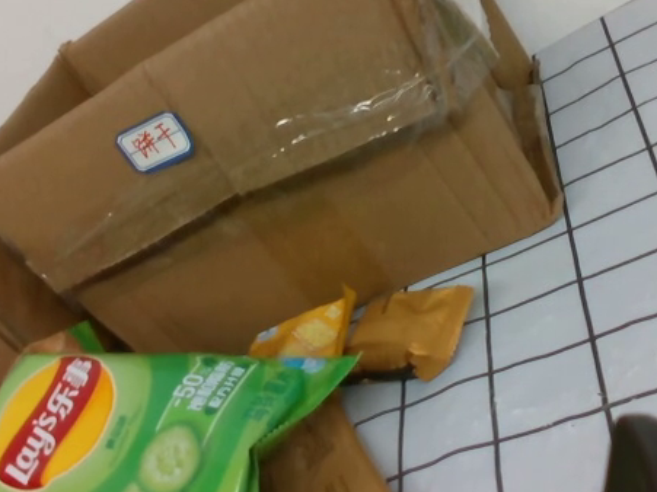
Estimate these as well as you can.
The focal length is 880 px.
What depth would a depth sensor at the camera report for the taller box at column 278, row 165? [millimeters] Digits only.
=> 426
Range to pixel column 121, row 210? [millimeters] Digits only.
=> 459
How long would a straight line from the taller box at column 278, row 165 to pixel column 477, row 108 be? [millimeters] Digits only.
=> 97
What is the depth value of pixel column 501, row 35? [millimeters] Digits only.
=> 554
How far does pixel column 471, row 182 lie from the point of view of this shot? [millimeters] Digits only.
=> 442
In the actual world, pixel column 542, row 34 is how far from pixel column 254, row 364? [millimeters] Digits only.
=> 342
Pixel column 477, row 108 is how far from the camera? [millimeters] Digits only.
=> 415
